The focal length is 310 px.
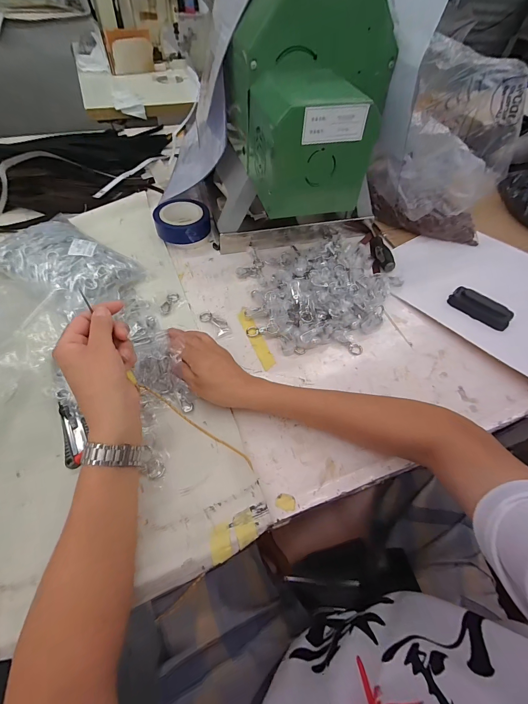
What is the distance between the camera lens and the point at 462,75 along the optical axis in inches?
24.93

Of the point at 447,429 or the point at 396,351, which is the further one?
the point at 396,351

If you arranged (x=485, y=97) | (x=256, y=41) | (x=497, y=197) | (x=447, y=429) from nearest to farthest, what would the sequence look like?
(x=447, y=429)
(x=256, y=41)
(x=485, y=97)
(x=497, y=197)

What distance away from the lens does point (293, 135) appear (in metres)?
0.404

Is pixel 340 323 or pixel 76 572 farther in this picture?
pixel 340 323

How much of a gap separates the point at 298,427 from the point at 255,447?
70 millimetres

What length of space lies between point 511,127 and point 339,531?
35.92 inches

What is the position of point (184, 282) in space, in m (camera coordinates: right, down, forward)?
(-0.161, -0.142, 0.626)

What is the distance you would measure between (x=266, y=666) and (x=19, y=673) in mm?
263

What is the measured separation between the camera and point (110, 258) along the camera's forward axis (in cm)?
58.0

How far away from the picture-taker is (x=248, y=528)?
365 mm

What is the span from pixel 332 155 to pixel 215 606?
2.018 ft

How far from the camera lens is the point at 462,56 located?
0.618m

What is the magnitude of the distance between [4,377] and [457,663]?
56.7 centimetres

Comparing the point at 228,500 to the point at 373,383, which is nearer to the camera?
the point at 228,500

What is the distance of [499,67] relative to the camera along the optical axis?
59.9cm

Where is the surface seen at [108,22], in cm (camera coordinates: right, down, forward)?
(-60.8, -128.7, 120.4)

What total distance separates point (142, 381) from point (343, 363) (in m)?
0.323

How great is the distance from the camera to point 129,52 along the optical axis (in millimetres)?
1287

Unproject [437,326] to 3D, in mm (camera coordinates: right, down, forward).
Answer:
(331, -48, 587)

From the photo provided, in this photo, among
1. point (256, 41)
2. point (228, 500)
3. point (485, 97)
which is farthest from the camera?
point (485, 97)

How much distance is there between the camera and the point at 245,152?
55.3 cm

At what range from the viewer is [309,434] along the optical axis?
44.7 cm
